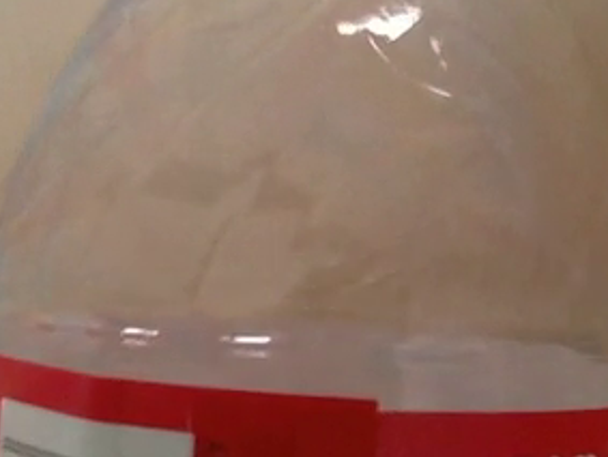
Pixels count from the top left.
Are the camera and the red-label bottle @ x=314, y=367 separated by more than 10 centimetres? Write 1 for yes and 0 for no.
0
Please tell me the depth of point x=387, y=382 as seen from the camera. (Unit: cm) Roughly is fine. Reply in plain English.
In this image, the depth of point x=387, y=382 is roughly 6 centimetres.
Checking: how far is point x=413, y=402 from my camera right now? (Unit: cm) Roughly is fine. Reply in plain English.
Measured from the camera, point x=413, y=402 is 6 centimetres away.
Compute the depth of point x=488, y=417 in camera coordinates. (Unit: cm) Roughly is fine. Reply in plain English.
Point x=488, y=417 has a depth from the camera of 6 centimetres.
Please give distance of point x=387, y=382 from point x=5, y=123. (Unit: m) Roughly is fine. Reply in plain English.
The actual distance between point x=387, y=382 and point x=5, y=123 is close to 0.12 metres.
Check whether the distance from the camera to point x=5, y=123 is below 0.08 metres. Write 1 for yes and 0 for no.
0
